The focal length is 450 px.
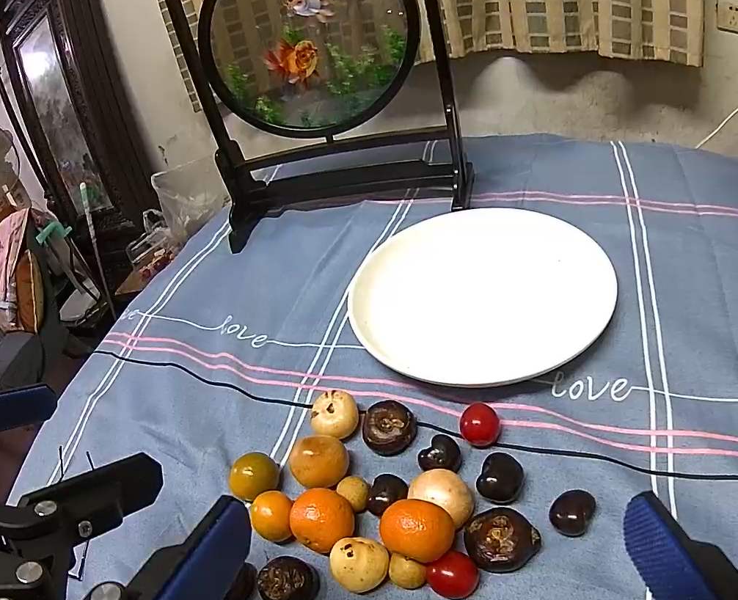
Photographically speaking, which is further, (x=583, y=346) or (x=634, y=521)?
(x=583, y=346)

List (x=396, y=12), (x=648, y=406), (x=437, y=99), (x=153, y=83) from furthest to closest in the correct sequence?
(x=153, y=83) → (x=437, y=99) → (x=396, y=12) → (x=648, y=406)

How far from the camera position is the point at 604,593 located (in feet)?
0.669

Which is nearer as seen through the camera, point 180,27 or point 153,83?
point 180,27

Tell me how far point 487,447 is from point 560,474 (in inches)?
2.37

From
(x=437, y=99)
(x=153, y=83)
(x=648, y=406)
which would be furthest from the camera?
(x=153, y=83)

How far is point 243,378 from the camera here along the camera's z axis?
1.472 ft

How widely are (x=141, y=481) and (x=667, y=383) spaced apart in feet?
1.178

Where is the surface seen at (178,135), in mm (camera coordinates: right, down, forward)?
(-736, -641, 1536)

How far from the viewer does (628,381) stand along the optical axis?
1.026ft

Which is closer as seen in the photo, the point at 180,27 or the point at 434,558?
the point at 434,558

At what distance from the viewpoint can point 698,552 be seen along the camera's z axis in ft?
0.203

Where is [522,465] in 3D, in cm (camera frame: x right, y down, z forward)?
(11.1, 12.0, 29.8)

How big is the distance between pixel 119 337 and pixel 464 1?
97.7 cm

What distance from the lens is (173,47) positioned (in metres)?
1.195

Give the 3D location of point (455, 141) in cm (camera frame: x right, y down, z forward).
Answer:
(10.2, -20.5, 54.2)

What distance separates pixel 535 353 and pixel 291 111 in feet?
1.503

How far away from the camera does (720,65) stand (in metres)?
0.745

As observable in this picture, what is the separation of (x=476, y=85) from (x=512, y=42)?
17.5 cm

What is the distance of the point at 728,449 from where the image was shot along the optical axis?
235 mm

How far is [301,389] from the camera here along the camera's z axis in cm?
41.4

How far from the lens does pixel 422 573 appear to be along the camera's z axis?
24.3 centimetres

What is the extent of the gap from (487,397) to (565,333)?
3.69 inches
